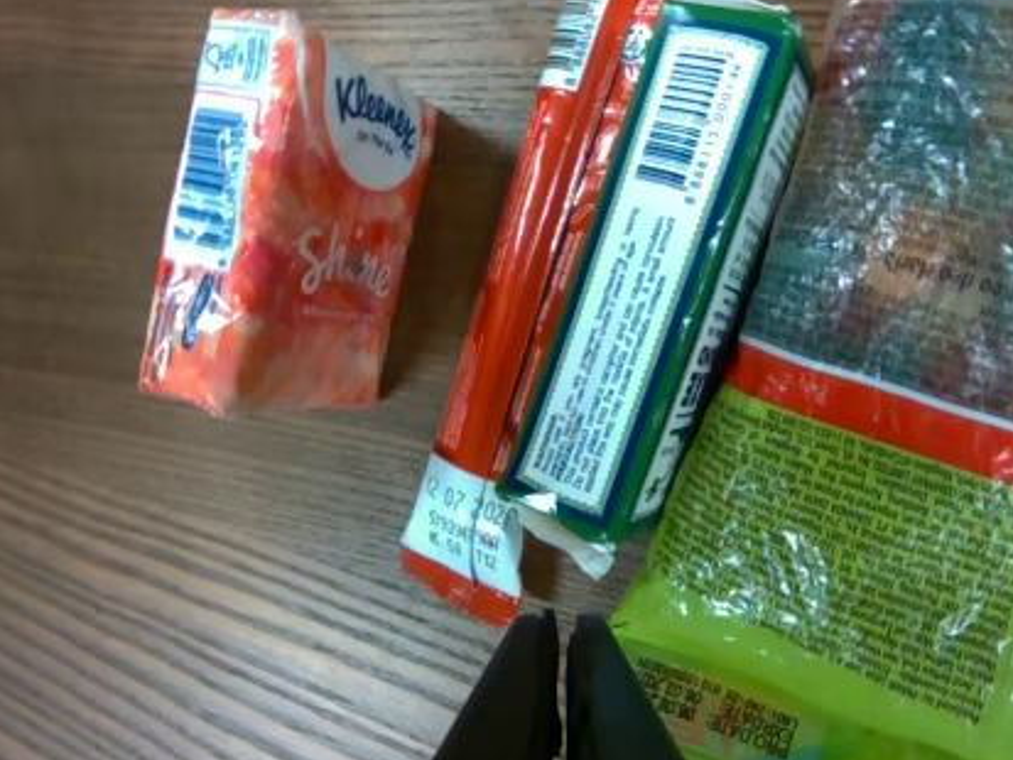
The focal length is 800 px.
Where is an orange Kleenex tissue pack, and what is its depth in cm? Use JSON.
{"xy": [285, 214], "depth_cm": 14.3}
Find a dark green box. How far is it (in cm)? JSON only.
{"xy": [665, 266], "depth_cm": 13.2}
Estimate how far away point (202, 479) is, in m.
0.212
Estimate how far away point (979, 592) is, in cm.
13.0
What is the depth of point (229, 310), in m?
0.142
